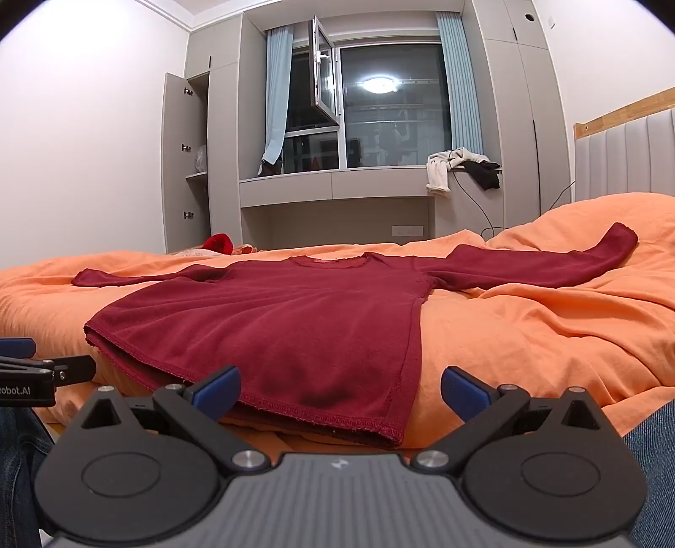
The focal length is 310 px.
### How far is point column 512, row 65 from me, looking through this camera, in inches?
Around 61.1 in.

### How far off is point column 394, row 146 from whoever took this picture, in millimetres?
Point column 394, row 146 sits about 2699 mm away.

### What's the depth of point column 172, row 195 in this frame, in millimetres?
The depth is 2133 mm.

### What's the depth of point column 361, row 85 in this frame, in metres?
Roughly 2.571 m.

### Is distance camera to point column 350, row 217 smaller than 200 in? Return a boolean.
True

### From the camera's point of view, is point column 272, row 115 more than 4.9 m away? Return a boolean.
False

